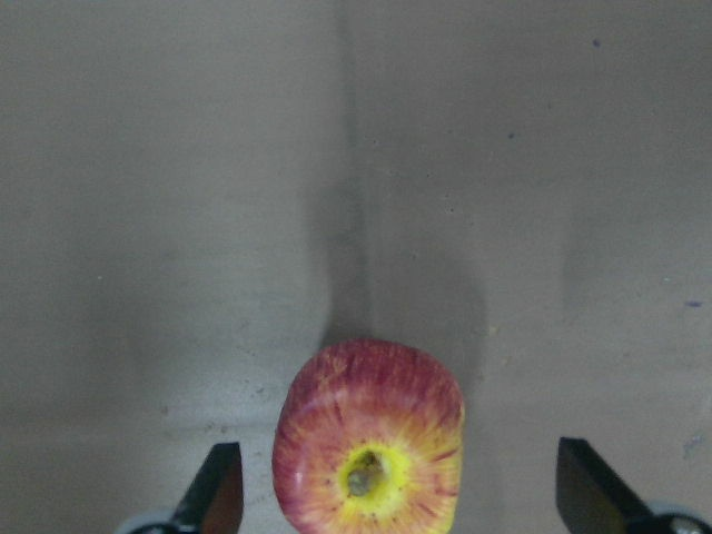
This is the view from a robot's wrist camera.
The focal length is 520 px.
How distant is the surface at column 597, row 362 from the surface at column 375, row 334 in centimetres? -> 9.2 centimeters
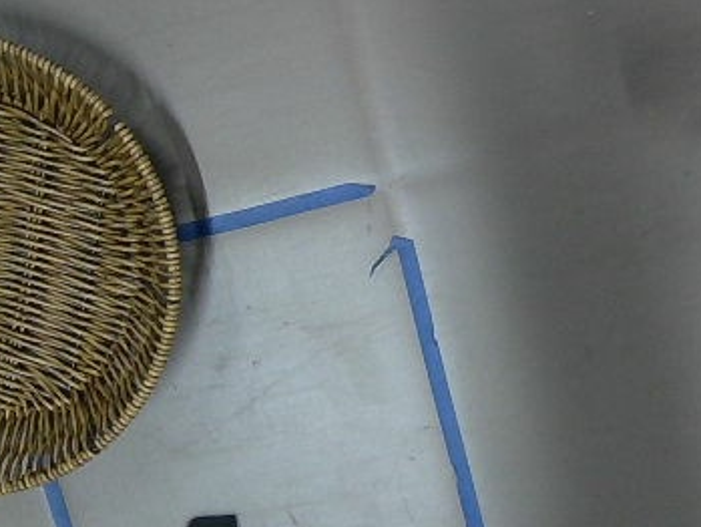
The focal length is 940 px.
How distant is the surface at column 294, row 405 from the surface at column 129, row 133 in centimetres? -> 17.5 centimeters
